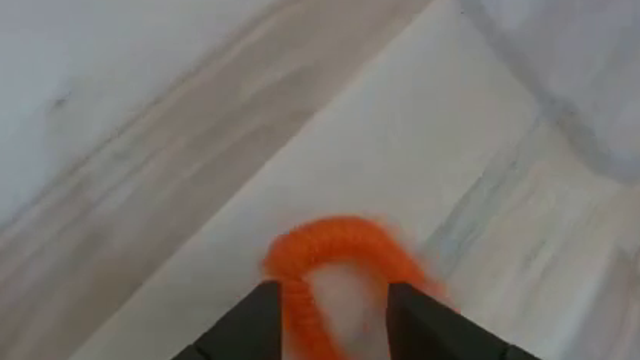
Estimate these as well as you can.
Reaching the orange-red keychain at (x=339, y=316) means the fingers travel 0.001 m to the right, 0.008 m down and 0.010 m forward.
